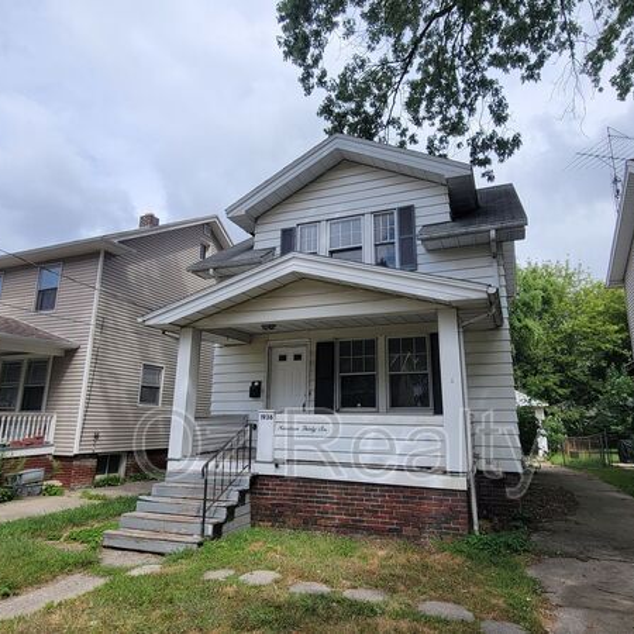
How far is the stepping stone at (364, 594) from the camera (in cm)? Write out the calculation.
Edges: (343, 592), (386, 598)
Actual size ≈ 40.7 cm
Apparent size = sqrt((386 - 343)^2 + (598 - 592)^2) = 43 px
Focal length ≈ 470 px
Depth = focal length * actual size / apparent size = 470 * 40.7 / 43 = 444.9 cm
